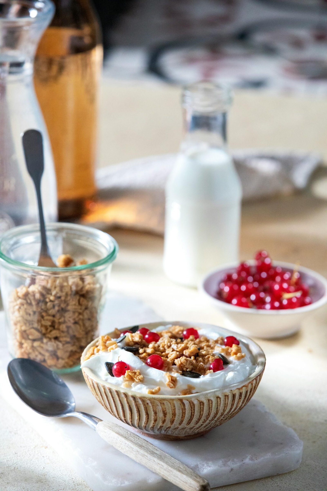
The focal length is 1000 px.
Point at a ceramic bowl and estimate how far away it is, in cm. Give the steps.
Pixel: (178, 407)
Edge pixels: (104, 407), (256, 388)
Size in pixels = √((256 − 104)² + (407 − 388)²) = 153 px
Real size ≈ 9.8 cm
Distance = focal length × real size / size in pixels = 1000 × 9.8 / 153 = 64.1 cm
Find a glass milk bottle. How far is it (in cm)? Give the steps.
Pixel: (202, 191)
Edge pixels: (196, 285), (209, 82)
Size in pixels = √((209 − 196)² + (285 − 82)²) = 203 px
Real size ≈ 18.6 cm
Distance = focal length × real size / size in pixels = 1000 × 18.6 / 203 = 91.6 cm
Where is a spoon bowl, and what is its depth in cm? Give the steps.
Pixel: (40, 388)
Edge pixels: (9, 363), (71, 412)
Size in pixels = √((71 − 9)² + (412 − 363)²) = 79 px
Real size ≈ 5.6 cm
Distance = focal length × real size / size in pixels = 1000 × 5.6 / 79 = 70.9 cm
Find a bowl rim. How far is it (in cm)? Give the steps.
Pixel: (221, 390)
Edge pixels: (82, 367), (264, 357)
Size in pixels = √((264 − 82)² + (367 − 357)²) = 182 px
Real size ≈ 12.2 cm
Distance = focal length × real size / size in pixels = 1000 × 12.2 / 182 = 67.0 cm
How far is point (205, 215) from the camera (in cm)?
90.9
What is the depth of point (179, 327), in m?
0.712
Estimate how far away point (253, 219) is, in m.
1.087
